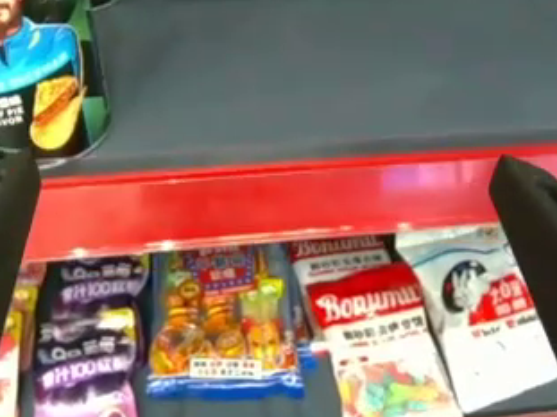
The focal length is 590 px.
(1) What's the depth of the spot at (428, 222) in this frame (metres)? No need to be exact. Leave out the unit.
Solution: 0.30
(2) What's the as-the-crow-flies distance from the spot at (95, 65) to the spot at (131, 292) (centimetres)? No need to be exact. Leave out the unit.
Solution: 44
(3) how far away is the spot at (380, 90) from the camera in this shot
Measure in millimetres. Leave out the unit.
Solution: 318
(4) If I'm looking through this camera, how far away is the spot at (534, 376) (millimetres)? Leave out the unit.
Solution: 656
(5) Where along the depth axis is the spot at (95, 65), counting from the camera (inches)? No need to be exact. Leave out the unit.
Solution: 10
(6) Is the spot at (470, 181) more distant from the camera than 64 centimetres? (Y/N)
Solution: N
